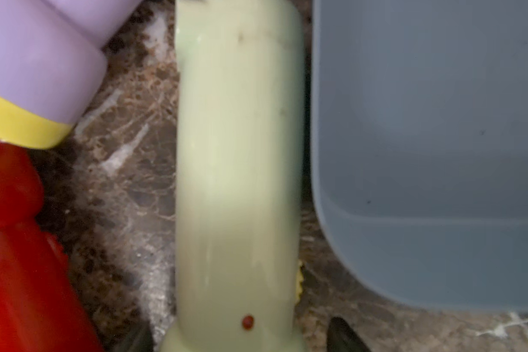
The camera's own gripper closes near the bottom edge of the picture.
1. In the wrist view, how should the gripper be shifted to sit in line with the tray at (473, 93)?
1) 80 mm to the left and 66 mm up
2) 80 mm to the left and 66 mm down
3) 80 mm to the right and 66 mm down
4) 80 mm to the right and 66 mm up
4
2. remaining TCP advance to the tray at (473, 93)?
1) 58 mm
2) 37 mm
2
